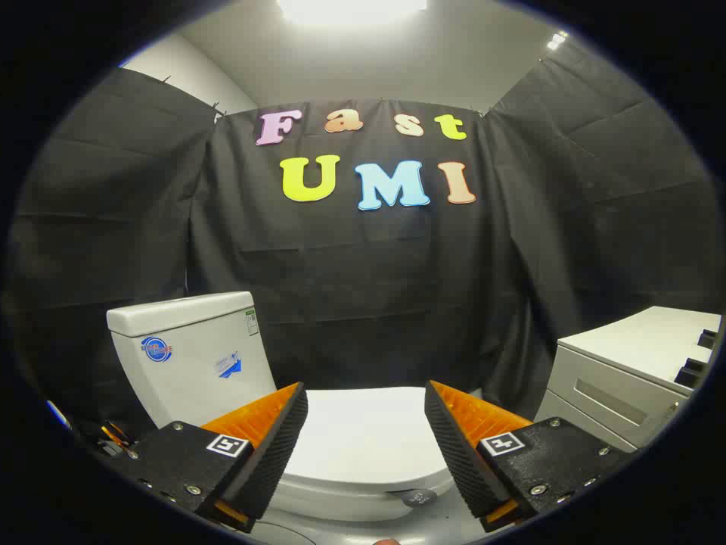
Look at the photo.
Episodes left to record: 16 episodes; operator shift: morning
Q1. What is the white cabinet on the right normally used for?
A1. Storing things in drawers

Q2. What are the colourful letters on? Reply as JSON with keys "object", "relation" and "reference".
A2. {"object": "colourful letters", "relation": "on", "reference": "black curtain"}

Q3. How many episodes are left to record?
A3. There are 16 episodes left to record.

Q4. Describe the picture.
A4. A fisheye view shows a two-jawed gripper in front of a white toilet, with a white drawer cabinet on the right and colourful letters spelling "Fast UMI" on a black curtain behind.

Q5. Is the square black-and-white coded marker seen at (228, 445) at less than 3 centimetres from the camera? True or false?
A5. false

